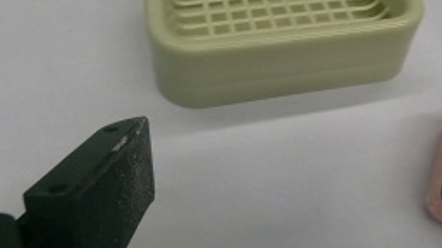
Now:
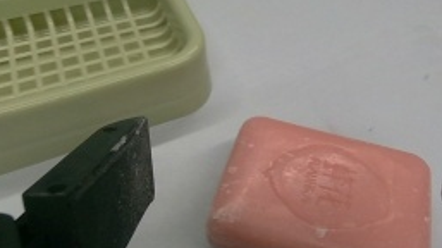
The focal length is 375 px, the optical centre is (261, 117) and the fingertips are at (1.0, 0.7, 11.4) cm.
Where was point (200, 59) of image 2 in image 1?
[412, 28]
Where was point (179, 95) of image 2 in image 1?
[379, 60]
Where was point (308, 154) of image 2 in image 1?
out of view
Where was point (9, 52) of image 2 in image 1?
out of view
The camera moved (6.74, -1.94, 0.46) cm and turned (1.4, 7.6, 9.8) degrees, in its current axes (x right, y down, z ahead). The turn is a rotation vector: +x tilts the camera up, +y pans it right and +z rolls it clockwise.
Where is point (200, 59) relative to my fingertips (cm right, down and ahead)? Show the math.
Match in image 1: (412, 28)
Lens distortion: small
Corrected for the turn = (412, 28) rotated by (-1.4, -7.6, -9.8) degrees = (341, 22)
Disparity in x = 341 - 200 = 141 px
Pixels from centre = 341 - 261 = 80 px
Depth = (focal length × move right - pixels from centre × move ahead) / disparity = (375 × 6.74 - 80 × 0.46) / 141 = (2527.5 - 36.8) / 141 = 2490.7 / 141 = 17.7 cm
Right of the camera = (x - centre x) × depth / focal length = (200 - 261) × 17.7 / 375 = -2.9 cm
Down from the camera = (y - centre y) × depth / focal length = (59 - 117) × 17.7 / 375 = -2.7 cm
Offset = (right, down, depth) - fingertips = (-2.9, -2.7, 17.7) - (1.0, 0.7, 11.4) = (-3.9, -3.4, 6.3) cm
Between the fingers? no
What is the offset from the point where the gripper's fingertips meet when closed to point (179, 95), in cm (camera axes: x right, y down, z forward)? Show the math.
Match in image 1: (379, 60)
Lens distortion: small
Corrected for the turn = (379, 60) rotated by (-1.4, -7.6, -9.8) degrees = (316, 56)
Disparity in x = 316 - 179 = 137 px
Pixels from centre = 316 - 261 = 55 px
Depth = (focal length × move right - pixels from centre × move ahead) / disparity = (375 × 6.74 - 55 × 0.46) / 137 = (2527.5 - 25.3) / 137 = 2502.2 / 137 = 18.3 cm
Right of the camera = (x - centre x) × depth / focal length = (179 - 261) × 18.3 / 375 = -4.0 cm
Down from the camera = (y - centre y) × depth / focal length = (95 - 117) × 18.3 / 375 = -1.1 cm
Offset = (right, down, depth) - fingertips = (-4.0, -1.1, 18.3) - (1.0, 0.7, 11.4) = (-5.0, -1.8, 6.9) cm
Between the fingers? no
